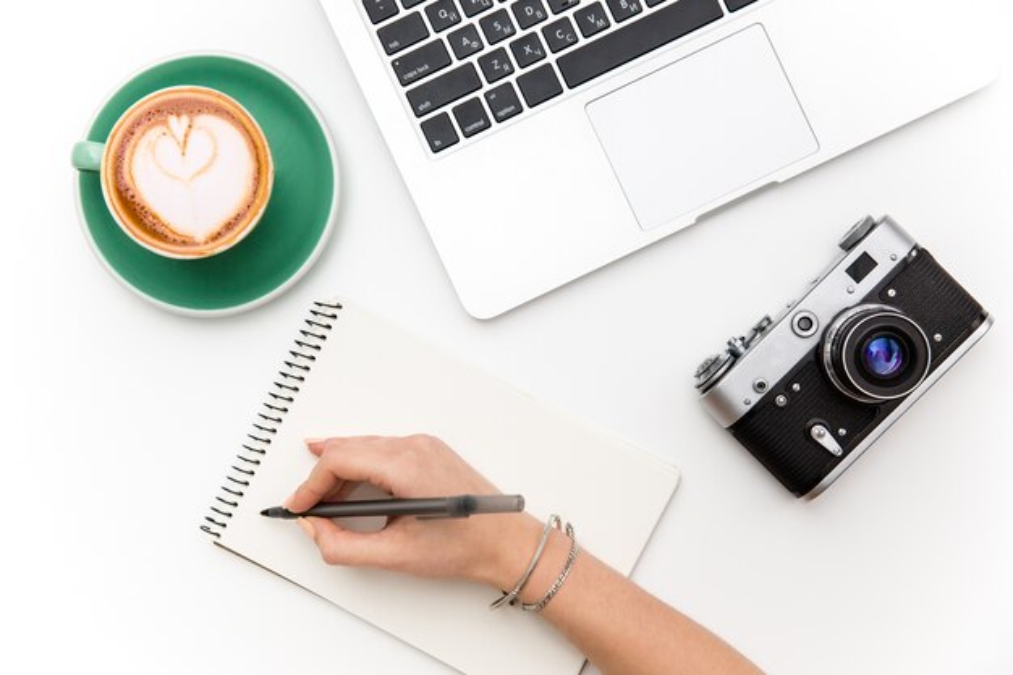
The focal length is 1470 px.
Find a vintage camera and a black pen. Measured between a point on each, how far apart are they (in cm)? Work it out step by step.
Vintage camera: pixel (842, 356), depth ≈ 79.0 cm
Black pen: pixel (410, 509), depth ≈ 74.2 cm
Gap in the image plane ≈ 24.1 cm
Depth gap = 79.0 − 74.2 = 4.8 cm
Total distance = √(gap in the image plane² + depth gap²) = √(24.1² + 4.8²) = 24.6 cm
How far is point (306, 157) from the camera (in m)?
0.820
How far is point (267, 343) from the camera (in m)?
0.837
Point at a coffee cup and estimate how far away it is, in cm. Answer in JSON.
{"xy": [183, 172], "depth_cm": 78.4}
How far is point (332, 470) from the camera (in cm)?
78.4
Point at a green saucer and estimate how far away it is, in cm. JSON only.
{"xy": [280, 219], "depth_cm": 81.9}
